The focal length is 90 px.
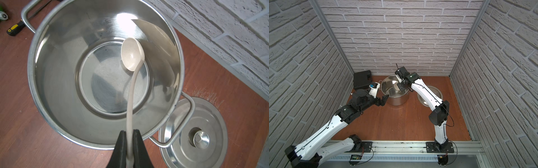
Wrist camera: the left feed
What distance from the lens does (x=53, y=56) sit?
0.639 feet

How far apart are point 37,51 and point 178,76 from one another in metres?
0.25

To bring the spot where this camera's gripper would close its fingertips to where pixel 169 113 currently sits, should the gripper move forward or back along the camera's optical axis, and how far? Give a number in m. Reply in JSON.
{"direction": "forward", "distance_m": 0.067}

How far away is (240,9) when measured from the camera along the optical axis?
261 mm

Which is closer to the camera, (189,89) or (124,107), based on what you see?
(124,107)

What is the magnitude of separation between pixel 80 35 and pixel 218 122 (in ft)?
1.73

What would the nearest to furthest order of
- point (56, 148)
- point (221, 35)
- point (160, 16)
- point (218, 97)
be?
point (160, 16) < point (56, 148) < point (221, 35) < point (218, 97)

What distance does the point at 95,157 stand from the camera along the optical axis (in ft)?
0.97

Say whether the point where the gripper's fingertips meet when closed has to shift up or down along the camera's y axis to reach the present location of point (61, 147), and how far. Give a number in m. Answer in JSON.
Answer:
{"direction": "down", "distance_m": 0.135}

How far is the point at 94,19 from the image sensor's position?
22.9cm

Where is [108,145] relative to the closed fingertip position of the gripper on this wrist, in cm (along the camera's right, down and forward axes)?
(-3.5, 4.2, 5.5)

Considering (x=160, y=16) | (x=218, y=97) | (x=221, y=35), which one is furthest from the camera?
(x=218, y=97)

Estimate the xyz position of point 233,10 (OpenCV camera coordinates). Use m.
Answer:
(0.295, -0.193, 0.271)

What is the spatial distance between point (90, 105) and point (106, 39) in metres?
0.20

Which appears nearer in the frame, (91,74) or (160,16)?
(160,16)

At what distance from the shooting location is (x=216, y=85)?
0.37m

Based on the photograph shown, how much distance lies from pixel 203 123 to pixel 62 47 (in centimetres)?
47.6

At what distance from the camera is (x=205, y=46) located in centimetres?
39.9

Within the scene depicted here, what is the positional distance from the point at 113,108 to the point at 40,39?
0.23 m

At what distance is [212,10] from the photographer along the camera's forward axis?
0.29m

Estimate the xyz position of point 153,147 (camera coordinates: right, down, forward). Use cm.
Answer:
(7.6, 20.4, 32.0)

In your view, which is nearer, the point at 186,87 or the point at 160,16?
the point at 160,16

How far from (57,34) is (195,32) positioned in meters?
0.46

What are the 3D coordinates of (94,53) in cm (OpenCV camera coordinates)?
(-12.2, -9.2, 31.8)

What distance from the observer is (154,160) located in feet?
1.04

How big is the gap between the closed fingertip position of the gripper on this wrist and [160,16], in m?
0.20

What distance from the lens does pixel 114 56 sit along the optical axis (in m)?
0.32
